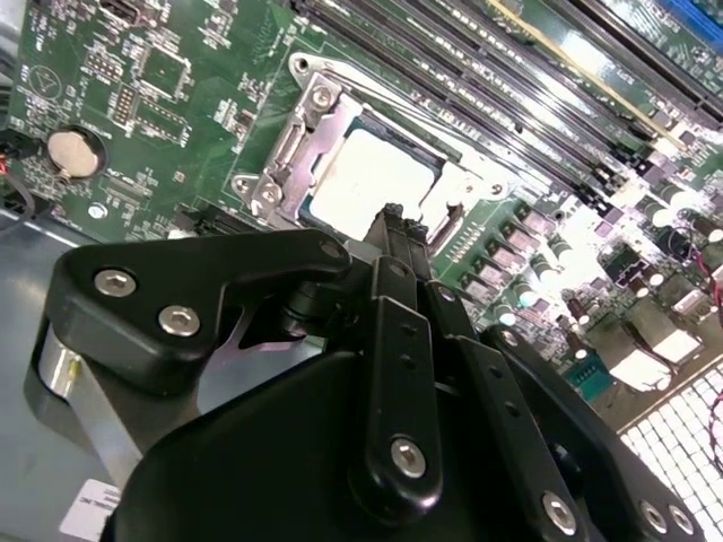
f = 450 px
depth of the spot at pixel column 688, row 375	0.20 m
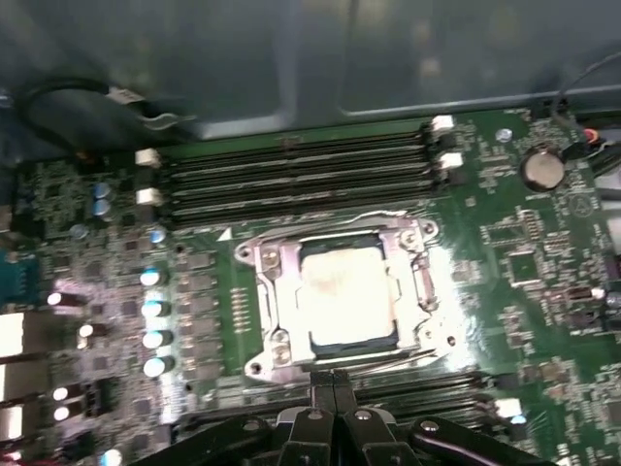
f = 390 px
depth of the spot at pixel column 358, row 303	0.18 m
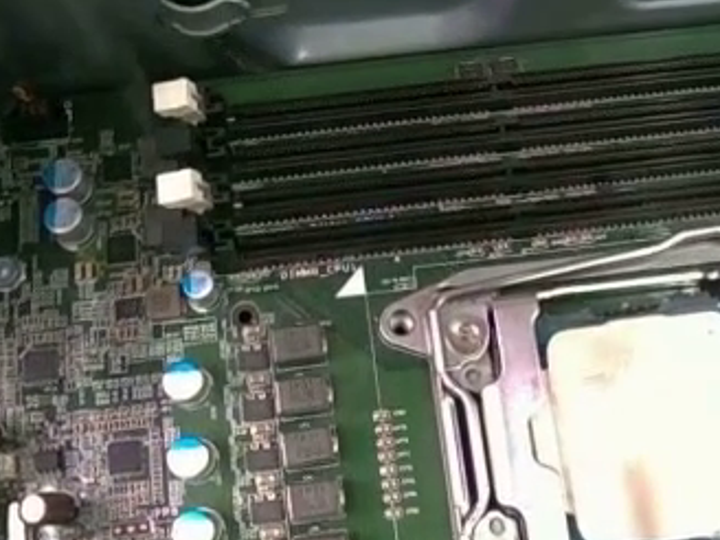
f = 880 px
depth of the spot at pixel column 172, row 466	0.17 m
